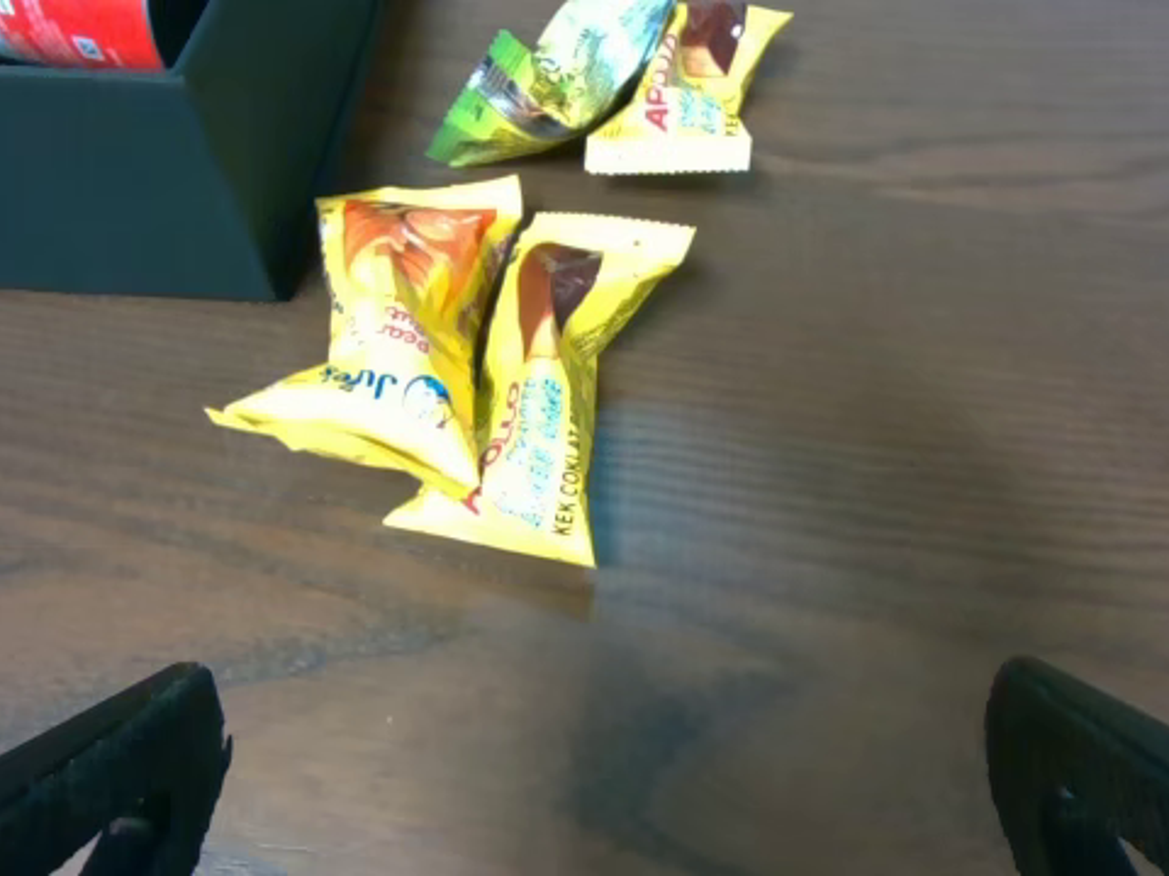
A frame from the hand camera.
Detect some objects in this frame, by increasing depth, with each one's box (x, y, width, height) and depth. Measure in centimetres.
- yellow snack packet: [207, 175, 314, 321], 20.7 cm
- yellow snack packet: [385, 214, 309, 353], 21.6 cm
- green snack packet: [426, 0, 249, 168], 25.7 cm
- yellow snack packet: [584, 0, 208, 175], 25.9 cm

